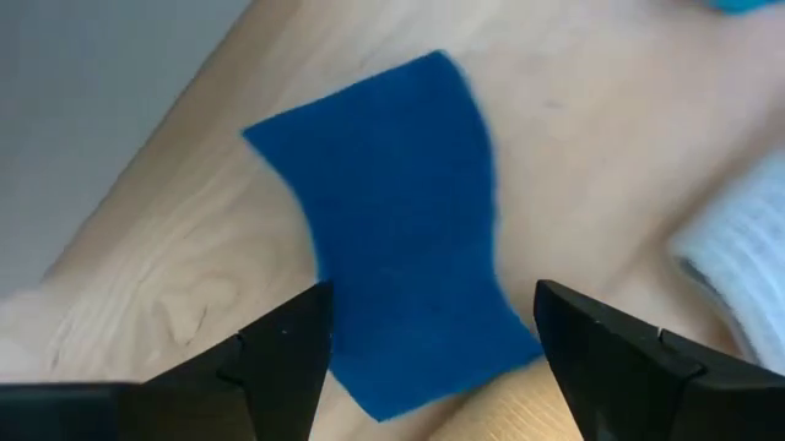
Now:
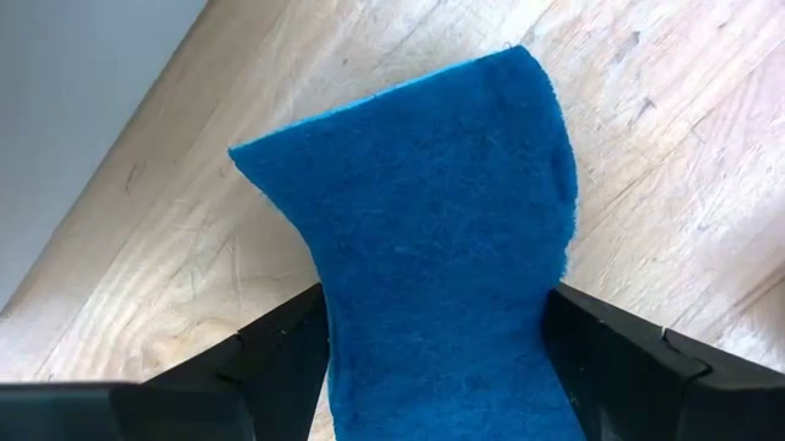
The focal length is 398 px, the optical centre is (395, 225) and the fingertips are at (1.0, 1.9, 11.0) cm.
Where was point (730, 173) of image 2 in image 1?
[621, 154]
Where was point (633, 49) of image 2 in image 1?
[542, 65]
